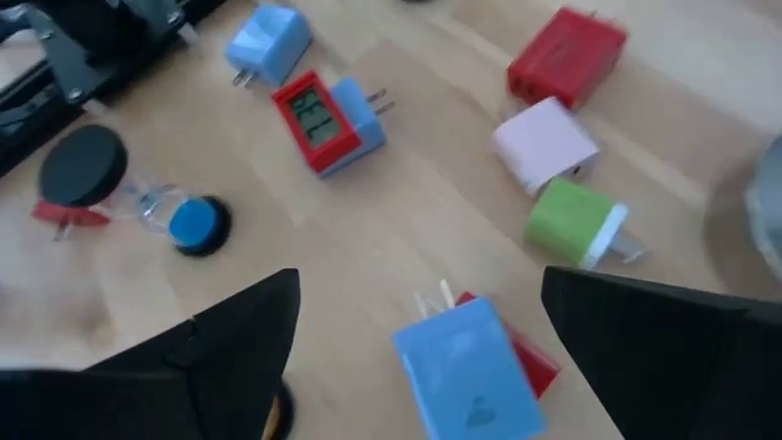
Depth to the red-framed timer, please. No need to be exact. Say it as you would aloud. Answer: twenty-four centimetres
teleop here, will the red-framed timer fit between the pads at 7.8 centimetres open? Answer: yes
Tell me how far into the scene the blue plug block at column 348, row 97 sits, measured from the camera. No need to be exact. Say it as you would aloud. Answer: twenty-six centimetres
